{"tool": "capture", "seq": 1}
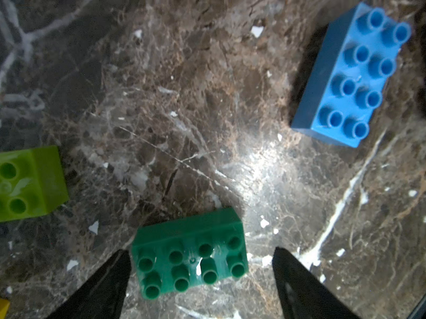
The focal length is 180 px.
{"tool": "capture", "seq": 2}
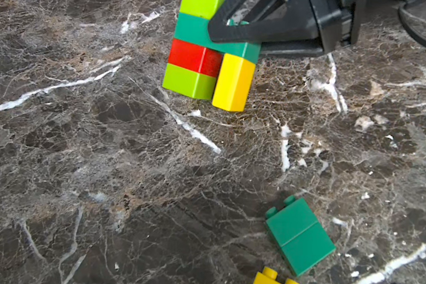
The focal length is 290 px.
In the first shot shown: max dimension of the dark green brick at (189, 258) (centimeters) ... 6.2
